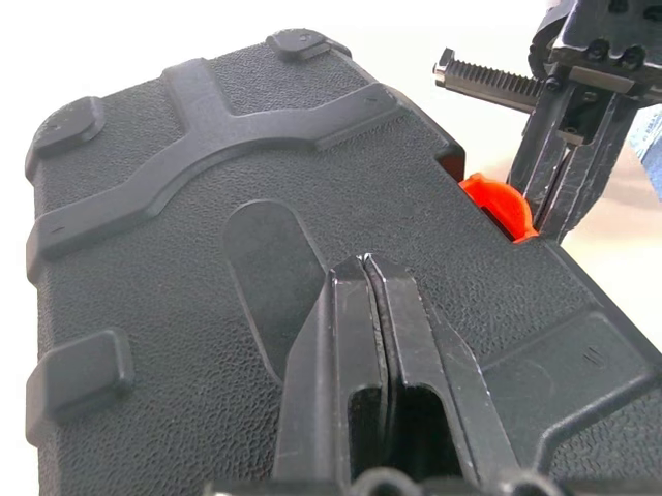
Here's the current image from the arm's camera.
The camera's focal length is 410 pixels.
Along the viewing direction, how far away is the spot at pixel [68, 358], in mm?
About 99 mm.
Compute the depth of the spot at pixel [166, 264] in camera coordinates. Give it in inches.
Around 4.5 in.
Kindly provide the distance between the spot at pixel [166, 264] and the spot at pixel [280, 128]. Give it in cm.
I'd say 5.7 cm.
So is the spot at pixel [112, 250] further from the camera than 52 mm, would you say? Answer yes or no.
yes
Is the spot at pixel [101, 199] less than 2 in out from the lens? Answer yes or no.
no
